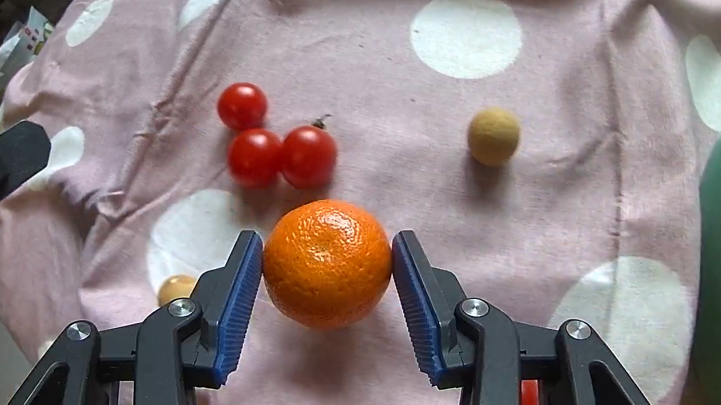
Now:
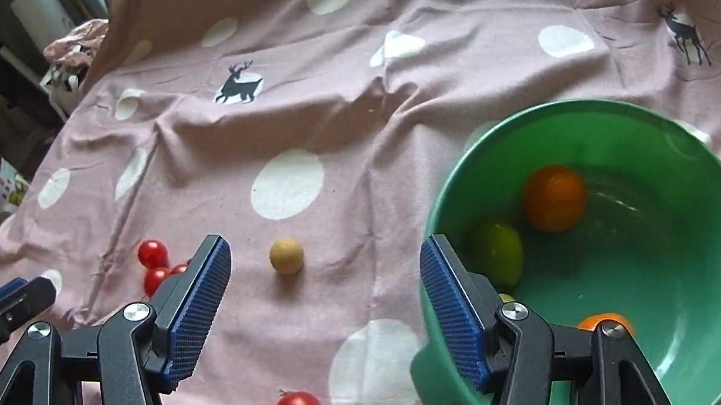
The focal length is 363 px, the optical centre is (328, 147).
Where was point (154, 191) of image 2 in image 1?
[247, 16]
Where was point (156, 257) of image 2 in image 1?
[250, 110]
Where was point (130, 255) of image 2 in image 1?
[199, 107]
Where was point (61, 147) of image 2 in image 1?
out of view
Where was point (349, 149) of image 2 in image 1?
[554, 9]
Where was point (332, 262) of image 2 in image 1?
[555, 157]
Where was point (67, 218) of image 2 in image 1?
[102, 57]
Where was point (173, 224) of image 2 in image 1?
[276, 65]
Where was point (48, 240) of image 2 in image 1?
[72, 86]
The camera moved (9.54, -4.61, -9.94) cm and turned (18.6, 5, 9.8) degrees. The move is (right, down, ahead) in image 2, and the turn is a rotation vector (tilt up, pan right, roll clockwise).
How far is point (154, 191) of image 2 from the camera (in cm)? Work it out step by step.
Same point in image 1: (247, 16)
Lens distortion: too large to triangulate
Depth by eye ≈ 34.7 cm
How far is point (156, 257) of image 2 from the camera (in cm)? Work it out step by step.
Same point in image 1: (250, 110)
Lens distortion: too large to triangulate
Depth by eye ≈ 28.3 cm
